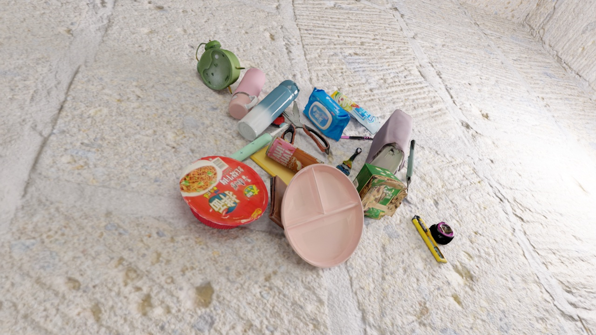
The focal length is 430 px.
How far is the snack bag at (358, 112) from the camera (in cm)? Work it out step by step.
Edges: (335, 91), (378, 129)
True size across the line of sight ≈ 19.2 cm
Size in pixels = √((378 − 335)² + (129 − 91)²) = 57 px
Distance = focal length × true size ÷ size in pixels = 430 × 19.2 ÷ 57 = 144.8 cm
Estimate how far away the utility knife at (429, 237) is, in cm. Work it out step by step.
Edges: (414, 215), (443, 263)
True size across the line of sight ≈ 14.5 cm
Size in pixels = √((443 − 414)² + (263 − 215)²) = 56 px
Distance = focal length × true size ÷ size in pixels = 430 × 14.5 ÷ 56 = 111.3 cm
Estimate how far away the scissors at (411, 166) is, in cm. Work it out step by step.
Edges: (413, 139), (407, 187)
True size across the line of sight ≈ 13.7 cm
Size in pixels = √((413 − 407)² + (187 − 139)²) = 48 px
Distance = focal length × true size ÷ size in pixels = 430 × 13.7 ÷ 48 = 122.7 cm
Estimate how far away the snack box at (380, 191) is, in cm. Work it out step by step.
Edges: (354, 178), (398, 207)
True size across the line of sight ≈ 13.6 cm
Size in pixels = √((398 − 354)² + (207 − 178)²) = 53 px
Distance = focal length × true size ÷ size in pixels = 430 × 13.6 ÷ 53 = 110.3 cm
